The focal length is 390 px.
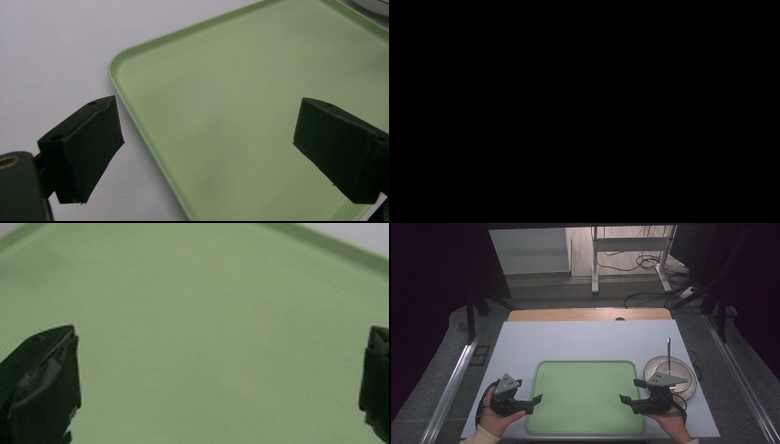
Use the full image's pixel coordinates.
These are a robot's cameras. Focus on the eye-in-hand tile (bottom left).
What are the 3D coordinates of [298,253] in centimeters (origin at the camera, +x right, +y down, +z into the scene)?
(7.5, -5.8, 28.0)

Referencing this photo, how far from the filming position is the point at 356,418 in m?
0.20

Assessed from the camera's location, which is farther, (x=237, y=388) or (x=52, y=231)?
(x=52, y=231)

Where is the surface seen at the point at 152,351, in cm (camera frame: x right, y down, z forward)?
(-2.7, 1.1, 25.0)

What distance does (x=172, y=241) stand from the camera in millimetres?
320

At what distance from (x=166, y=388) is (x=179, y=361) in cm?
2.0

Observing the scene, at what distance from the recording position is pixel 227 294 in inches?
10.56

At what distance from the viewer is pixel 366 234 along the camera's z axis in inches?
11.13

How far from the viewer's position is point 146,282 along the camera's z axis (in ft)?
0.97

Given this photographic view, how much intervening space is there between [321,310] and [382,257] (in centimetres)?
5.3

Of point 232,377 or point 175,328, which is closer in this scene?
point 232,377

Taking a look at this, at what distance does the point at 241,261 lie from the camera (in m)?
0.29

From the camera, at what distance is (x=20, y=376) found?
2.85 inches

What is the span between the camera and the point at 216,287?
27.5cm

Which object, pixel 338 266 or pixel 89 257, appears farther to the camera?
pixel 89 257

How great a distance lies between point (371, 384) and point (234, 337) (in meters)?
0.15

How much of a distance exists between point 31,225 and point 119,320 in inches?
6.72

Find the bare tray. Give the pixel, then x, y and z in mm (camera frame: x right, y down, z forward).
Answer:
(211,275), at (12, -43, 284)
